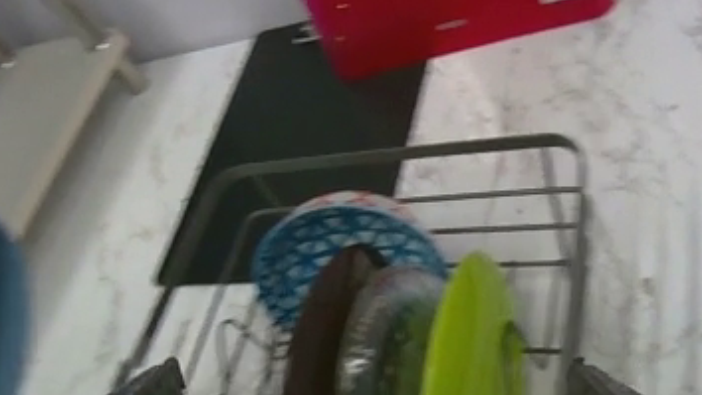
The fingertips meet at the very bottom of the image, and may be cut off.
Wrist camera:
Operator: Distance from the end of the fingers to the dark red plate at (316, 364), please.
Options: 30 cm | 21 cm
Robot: 21 cm
